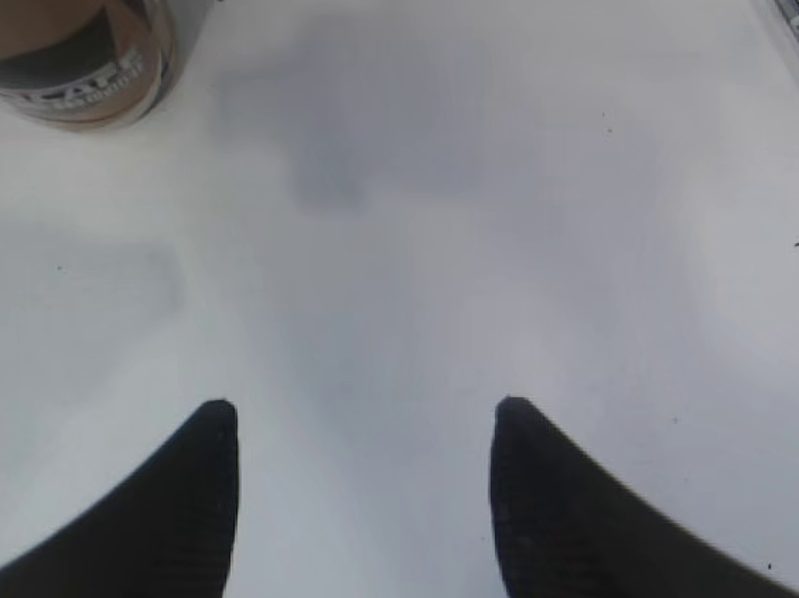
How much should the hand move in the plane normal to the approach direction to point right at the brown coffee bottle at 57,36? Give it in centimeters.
It's 6.5 cm to the left and 6.5 cm up.
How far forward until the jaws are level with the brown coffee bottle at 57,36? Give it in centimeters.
5.3 cm along the approach axis.
